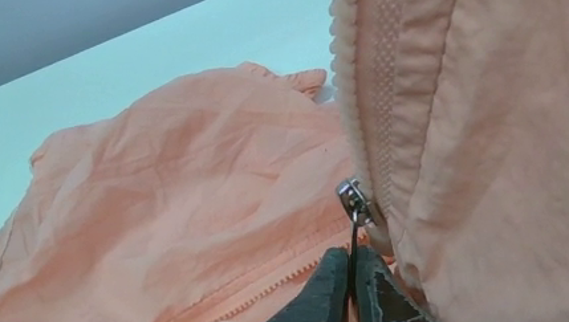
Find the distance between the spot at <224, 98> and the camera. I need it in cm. 39.3
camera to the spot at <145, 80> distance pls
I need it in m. 0.599
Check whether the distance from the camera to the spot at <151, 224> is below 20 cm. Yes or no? No.
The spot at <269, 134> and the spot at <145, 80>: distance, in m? 0.264
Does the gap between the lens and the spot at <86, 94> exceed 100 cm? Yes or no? No.
